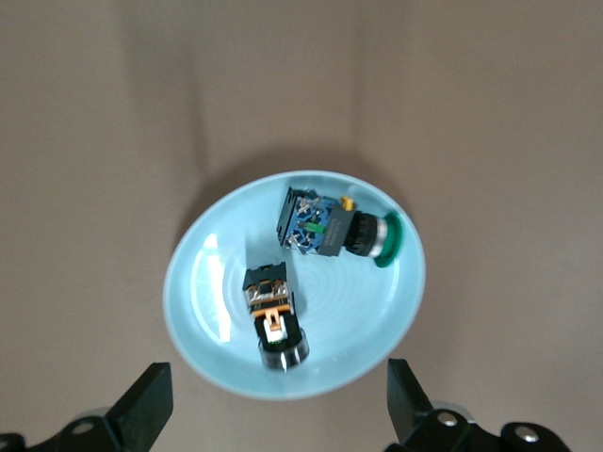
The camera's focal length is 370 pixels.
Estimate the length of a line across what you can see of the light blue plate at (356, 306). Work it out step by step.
Physical size ≈ 18.3 cm
Opposite edges: (175, 344), (413, 226)
Size in the image = √((413 - 175)² + (344 - 226)²) = 266 px
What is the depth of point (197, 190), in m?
0.235
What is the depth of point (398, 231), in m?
0.240
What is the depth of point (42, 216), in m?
0.222
